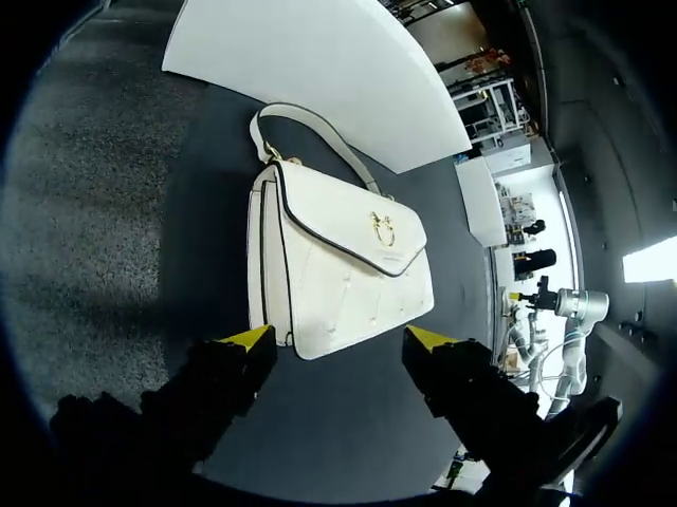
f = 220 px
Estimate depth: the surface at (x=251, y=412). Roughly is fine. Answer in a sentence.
The surface at (x=251, y=412) is at a depth of 0.14 metres.
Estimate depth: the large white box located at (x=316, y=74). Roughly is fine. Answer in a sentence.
The large white box located at (x=316, y=74) is at a depth of 0.16 metres.
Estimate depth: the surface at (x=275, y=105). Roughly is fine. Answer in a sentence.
The surface at (x=275, y=105) is at a depth of 0.19 metres.
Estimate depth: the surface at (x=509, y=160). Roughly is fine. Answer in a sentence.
The surface at (x=509, y=160) is at a depth of 3.60 metres.
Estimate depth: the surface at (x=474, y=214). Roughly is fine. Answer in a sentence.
The surface at (x=474, y=214) is at a depth of 0.76 metres.
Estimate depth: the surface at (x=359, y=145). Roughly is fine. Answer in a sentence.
The surface at (x=359, y=145) is at a depth of 0.28 metres.
